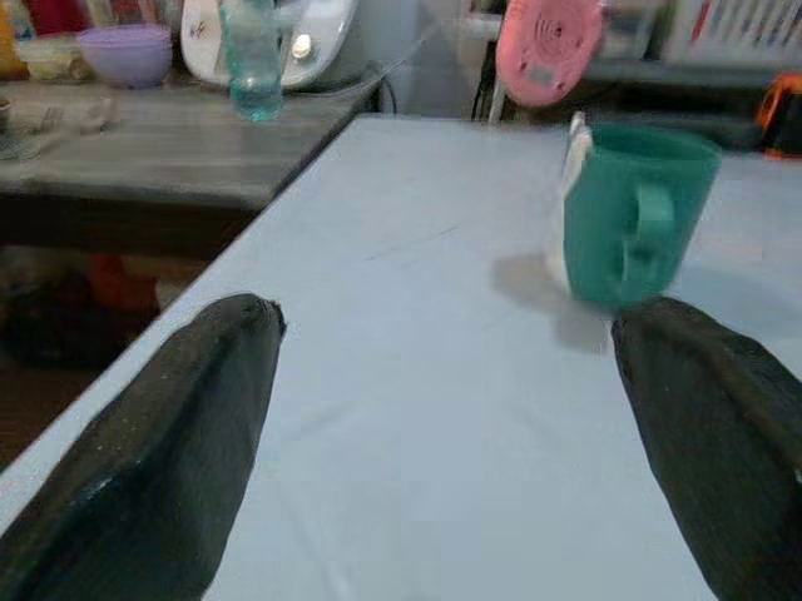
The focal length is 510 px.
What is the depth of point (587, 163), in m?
0.266
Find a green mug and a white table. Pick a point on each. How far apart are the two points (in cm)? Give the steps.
Green mug: at (634, 213), depth ≈ 25.7 cm
White table: at (414, 377), depth ≈ 25.6 cm
Gap in the image plane ≈ 14.0 cm
Depth gap = 25.7 − 25.6 = 0.1 cm
Distance = √(gap in the image plane² + depth gap²) = √(14.0² + 0.1²) = 14.0 cm
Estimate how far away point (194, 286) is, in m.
0.329
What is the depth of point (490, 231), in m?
0.407
